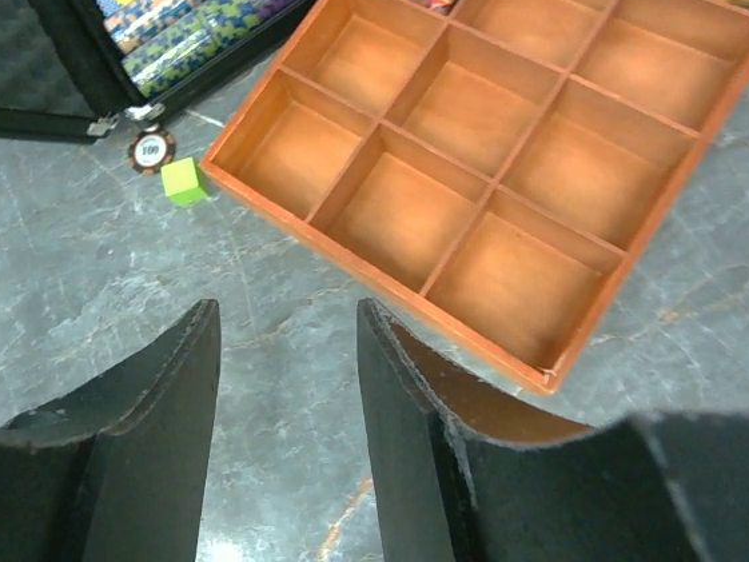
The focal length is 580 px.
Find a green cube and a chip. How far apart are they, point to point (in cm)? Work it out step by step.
Green cube: at (184, 188), depth ≈ 41.8 cm
Chip: at (152, 147), depth ≈ 45.8 cm
Offset in the image plane ≈ 4.9 cm
Depth offset = 45.8 − 41.8 = 4.0 cm
Total distance = √(offset in the image plane² + depth offset²) = √(4.9² + 4.0²) = 6.3 cm
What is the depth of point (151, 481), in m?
0.07
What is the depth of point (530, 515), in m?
0.05
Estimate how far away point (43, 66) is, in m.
0.43
